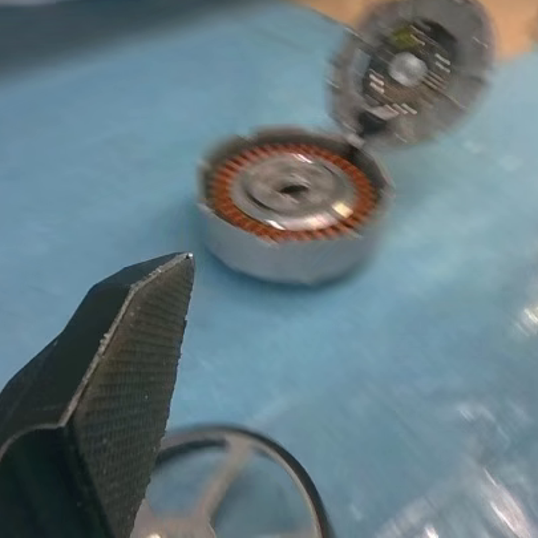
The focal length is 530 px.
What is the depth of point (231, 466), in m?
0.167
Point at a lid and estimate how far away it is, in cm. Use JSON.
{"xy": [412, 65], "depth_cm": 26.4}
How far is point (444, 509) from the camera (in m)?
0.171
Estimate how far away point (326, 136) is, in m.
0.270
